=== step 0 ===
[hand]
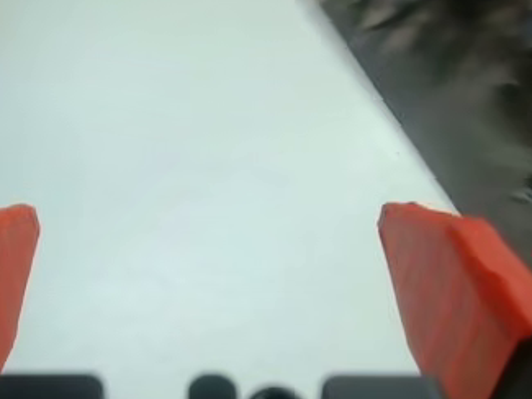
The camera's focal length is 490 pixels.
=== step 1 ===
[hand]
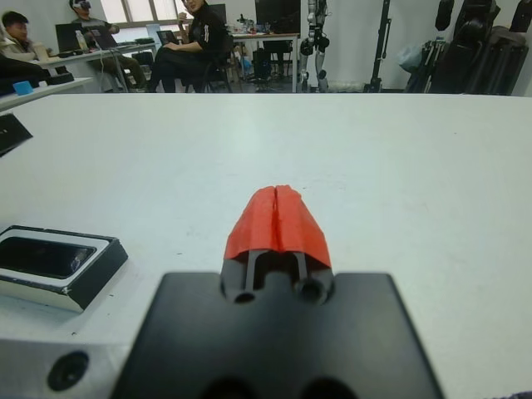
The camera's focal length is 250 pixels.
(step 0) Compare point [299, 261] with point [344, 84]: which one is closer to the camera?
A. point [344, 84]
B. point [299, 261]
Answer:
B
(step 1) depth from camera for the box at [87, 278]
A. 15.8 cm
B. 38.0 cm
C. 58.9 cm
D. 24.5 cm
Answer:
A
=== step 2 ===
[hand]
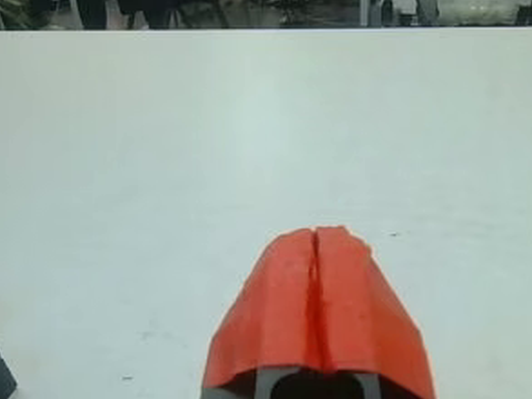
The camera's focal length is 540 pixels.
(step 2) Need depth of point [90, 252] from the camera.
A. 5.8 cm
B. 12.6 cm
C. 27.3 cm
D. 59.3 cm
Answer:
C
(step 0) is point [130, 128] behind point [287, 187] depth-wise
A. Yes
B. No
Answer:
B
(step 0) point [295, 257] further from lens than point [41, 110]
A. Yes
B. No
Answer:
A
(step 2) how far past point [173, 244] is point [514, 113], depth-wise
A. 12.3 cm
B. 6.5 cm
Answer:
A
